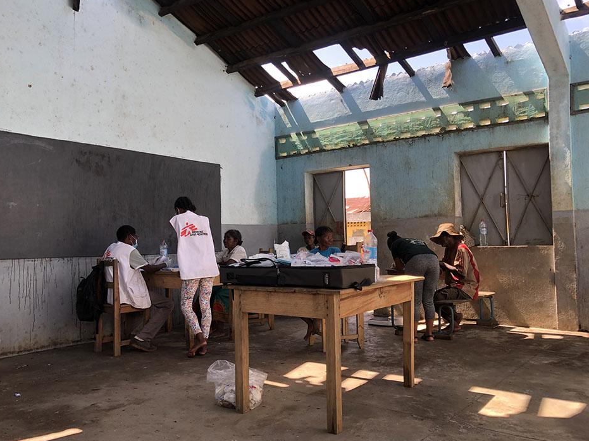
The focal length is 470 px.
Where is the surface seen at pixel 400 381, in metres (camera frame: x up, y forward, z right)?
(-1.34, 3.89, 0.88)

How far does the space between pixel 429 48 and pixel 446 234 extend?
280 centimetres

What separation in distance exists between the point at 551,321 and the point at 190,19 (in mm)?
6617

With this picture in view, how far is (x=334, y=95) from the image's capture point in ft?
26.7

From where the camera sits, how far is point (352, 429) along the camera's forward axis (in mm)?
2871

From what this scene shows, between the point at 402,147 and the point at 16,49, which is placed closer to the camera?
the point at 16,49

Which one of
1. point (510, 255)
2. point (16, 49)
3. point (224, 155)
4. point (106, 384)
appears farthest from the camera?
point (224, 155)

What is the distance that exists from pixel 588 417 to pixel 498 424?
62 cm

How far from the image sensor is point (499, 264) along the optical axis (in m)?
6.37

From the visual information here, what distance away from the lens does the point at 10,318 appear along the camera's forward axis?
5.03 metres

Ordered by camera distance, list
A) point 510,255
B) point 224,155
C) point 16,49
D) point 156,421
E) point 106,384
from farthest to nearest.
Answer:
point 224,155 > point 510,255 > point 16,49 > point 106,384 > point 156,421

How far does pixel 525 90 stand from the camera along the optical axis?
20.9 ft

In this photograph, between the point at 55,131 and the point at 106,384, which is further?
the point at 55,131

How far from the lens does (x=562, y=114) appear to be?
5925 millimetres

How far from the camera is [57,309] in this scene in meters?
5.47

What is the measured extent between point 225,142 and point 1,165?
11.4 feet

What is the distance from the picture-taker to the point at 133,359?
15.7 feet

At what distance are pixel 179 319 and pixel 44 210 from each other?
2488 millimetres

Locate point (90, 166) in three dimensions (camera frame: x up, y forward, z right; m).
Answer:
(0.68, 5.84, -2.57)

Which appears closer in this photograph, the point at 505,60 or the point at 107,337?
the point at 107,337

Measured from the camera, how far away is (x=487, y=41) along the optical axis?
6455mm

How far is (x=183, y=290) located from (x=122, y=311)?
76 cm

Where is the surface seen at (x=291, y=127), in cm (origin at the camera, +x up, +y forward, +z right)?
(172, 858, -5)
